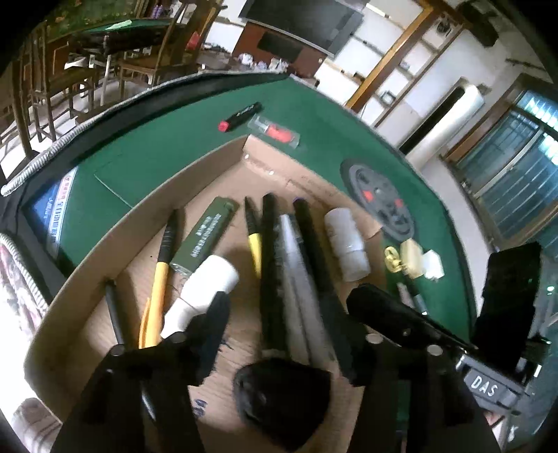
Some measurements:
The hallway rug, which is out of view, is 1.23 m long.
Could you figure out which of the point at 295,156 and the open cardboard box at pixel 212,156 is farther away? Answer in a sentence.
Answer: Of the point at 295,156 and the open cardboard box at pixel 212,156, the one farther from the camera is the point at 295,156.
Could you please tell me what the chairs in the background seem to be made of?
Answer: The chairs seem to be made of wood.
how far away is the yellow pen at pixel 160,275 from the camera in this shot
Answer in a sentence.
Answer: The yellow pen at pixel 160,275 lies at roughly 12.8 centimetres from the camera.
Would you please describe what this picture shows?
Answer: A black robotic gripper reaches over an open box of pens and small containers on a green surface, with chairs in the background.
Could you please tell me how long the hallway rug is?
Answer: The hallway rug is 1.23 m long.
What's the distance to the point at 397,98 from the camera position? Answer in a sentence.
Answer: The point at 397,98 lies at roughly 165.5 centimetres from the camera.
What depth does the camera see the point at pixel 206,237 at? Answer in a sentence.
Answer: The camera depth at the point at pixel 206,237 is 15.6 centimetres.
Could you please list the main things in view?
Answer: Box, pens, small bottles, green table, chairs, black gripper
